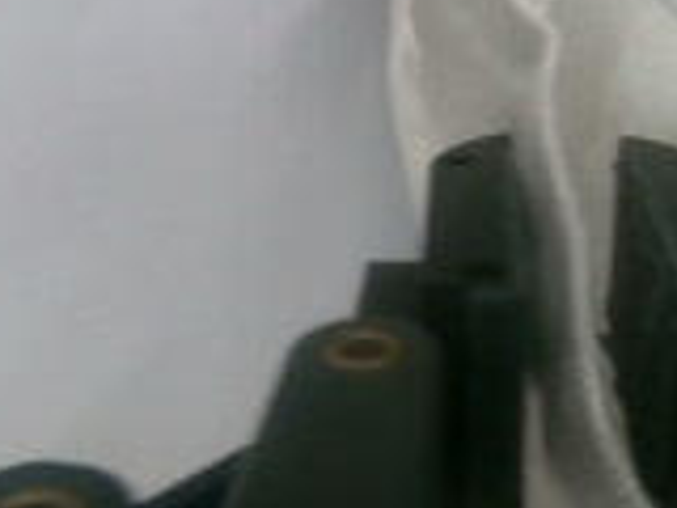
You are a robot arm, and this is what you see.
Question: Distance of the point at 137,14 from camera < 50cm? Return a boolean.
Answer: true

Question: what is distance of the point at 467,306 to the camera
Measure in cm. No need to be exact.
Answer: about 8cm

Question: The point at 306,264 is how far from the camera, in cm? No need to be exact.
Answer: about 17cm

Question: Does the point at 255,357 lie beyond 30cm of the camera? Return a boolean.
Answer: false

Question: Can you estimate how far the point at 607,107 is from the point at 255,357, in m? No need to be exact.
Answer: about 0.08m

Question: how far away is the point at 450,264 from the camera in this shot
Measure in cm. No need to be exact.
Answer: about 9cm

